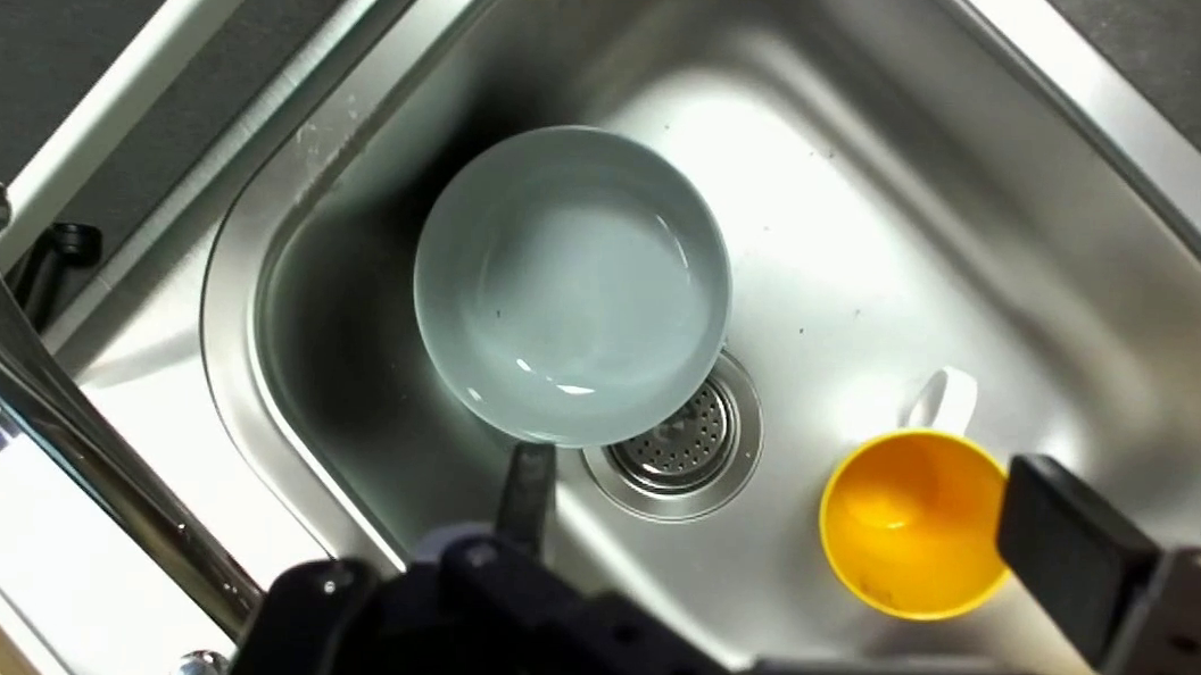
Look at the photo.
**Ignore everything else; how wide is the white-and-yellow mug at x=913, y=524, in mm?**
about 95mm

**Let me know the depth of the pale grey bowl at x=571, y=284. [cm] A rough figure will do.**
about 52cm

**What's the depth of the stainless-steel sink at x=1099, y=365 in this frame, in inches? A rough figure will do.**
about 18in

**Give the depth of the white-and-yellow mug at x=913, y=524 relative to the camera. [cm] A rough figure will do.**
about 50cm

